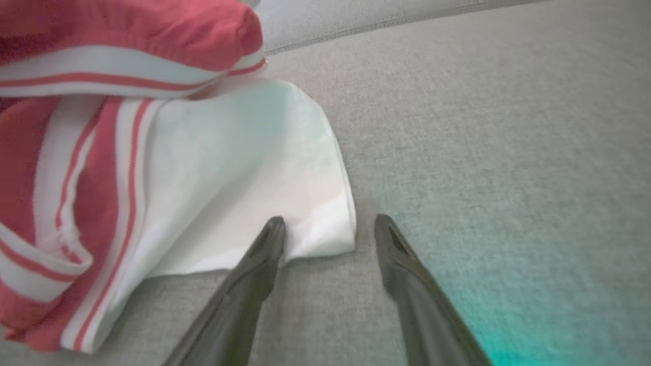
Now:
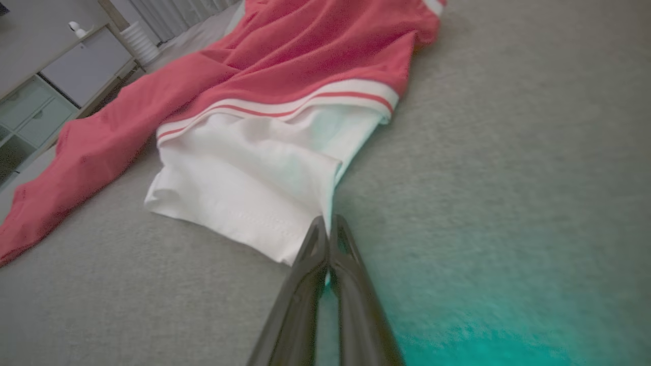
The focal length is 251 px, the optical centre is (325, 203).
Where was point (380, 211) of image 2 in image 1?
moved
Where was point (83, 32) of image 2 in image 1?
out of view
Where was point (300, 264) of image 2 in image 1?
on the gripper
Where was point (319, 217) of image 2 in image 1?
on the gripper
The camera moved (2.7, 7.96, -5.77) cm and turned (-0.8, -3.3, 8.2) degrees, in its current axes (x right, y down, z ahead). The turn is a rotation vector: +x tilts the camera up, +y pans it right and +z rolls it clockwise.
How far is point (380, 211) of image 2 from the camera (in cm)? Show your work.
In image 1: it moved, so can't triangulate
Depth ≈ 9.9 cm
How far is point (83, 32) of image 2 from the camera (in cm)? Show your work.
In image 1: out of view, so can't triangulate
Depth ≈ 204.1 cm
